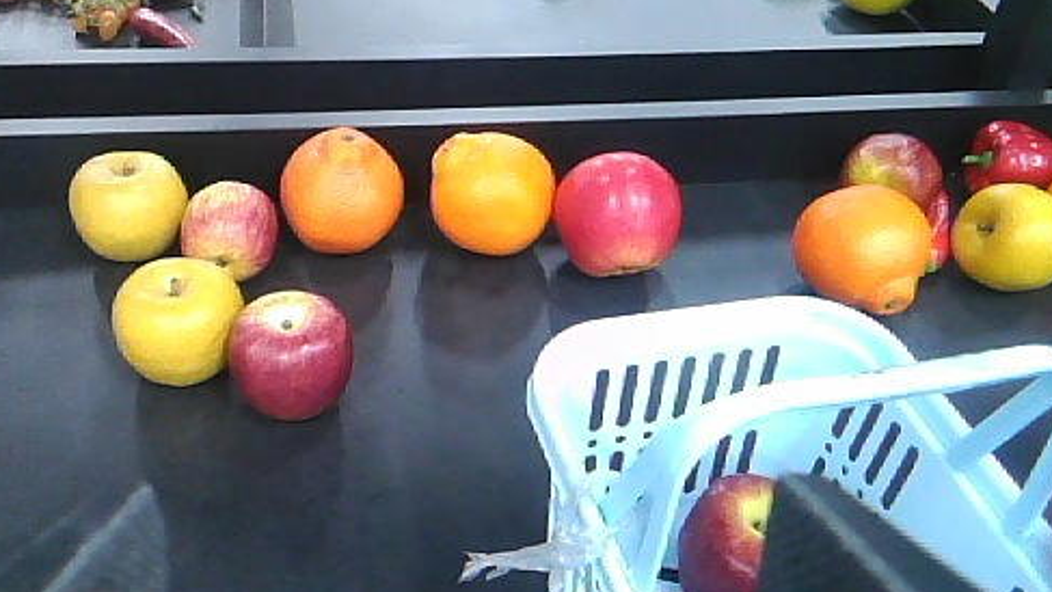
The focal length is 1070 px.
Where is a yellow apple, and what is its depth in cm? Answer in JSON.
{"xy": [176, 318], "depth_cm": 65.8}
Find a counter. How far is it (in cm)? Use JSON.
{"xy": [342, 523], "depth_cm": 61.8}
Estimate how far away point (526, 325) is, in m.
0.760
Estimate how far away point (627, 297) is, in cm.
79.1
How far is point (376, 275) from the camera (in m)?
0.795
